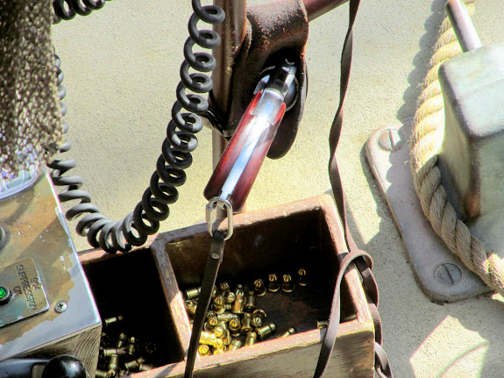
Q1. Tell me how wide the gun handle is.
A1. 3.6 centimetres

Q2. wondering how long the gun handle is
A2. 10.4 centimetres

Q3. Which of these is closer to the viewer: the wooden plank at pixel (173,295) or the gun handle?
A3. The gun handle

